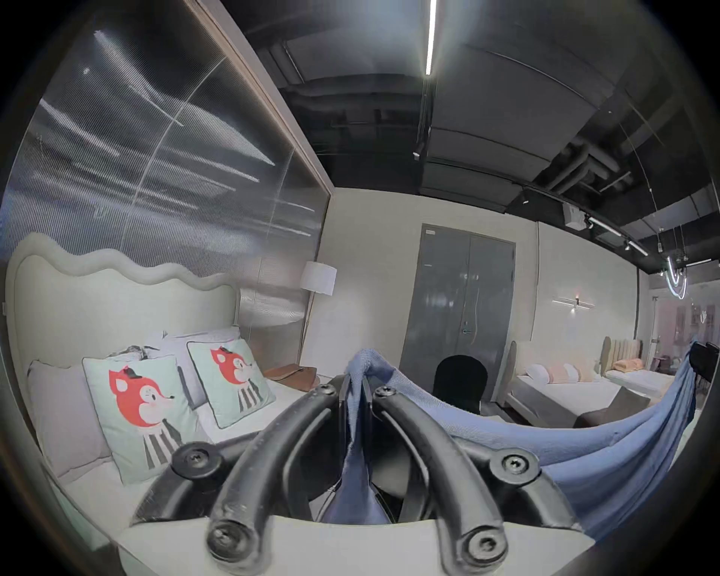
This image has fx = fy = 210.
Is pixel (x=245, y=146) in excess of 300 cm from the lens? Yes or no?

no

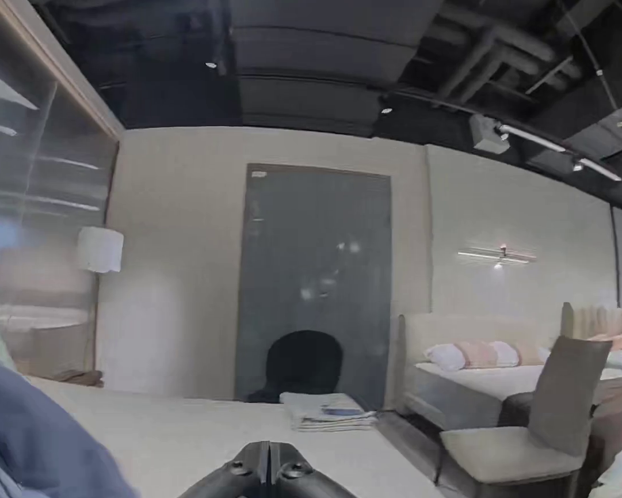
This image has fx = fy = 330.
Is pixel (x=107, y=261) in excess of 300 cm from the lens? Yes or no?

no

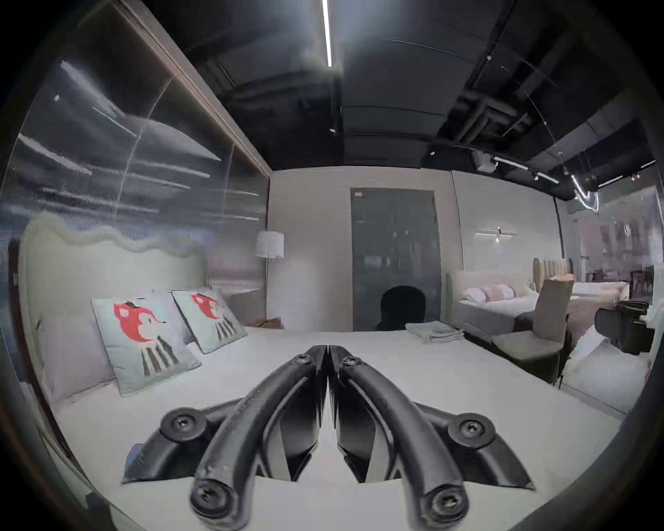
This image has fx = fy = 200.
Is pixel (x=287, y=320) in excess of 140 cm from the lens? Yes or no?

yes

